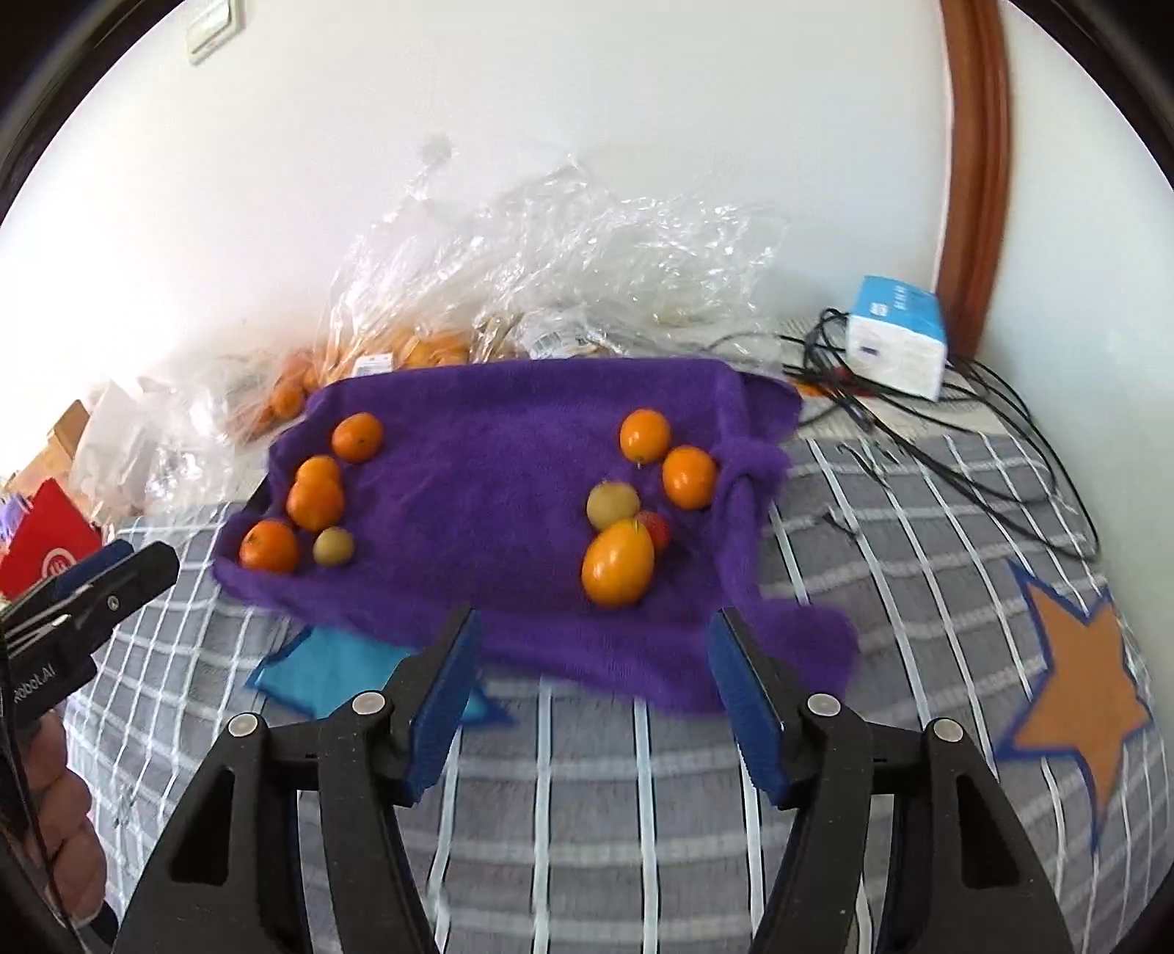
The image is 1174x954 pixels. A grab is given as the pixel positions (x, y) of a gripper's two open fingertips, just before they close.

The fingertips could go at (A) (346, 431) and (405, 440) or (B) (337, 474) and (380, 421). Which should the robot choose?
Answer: A

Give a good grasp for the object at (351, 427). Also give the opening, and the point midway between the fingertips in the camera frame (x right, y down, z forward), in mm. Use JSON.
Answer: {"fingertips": [[322, 461], [406, 432]], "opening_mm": 76, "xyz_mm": [-179, -41, 315]}

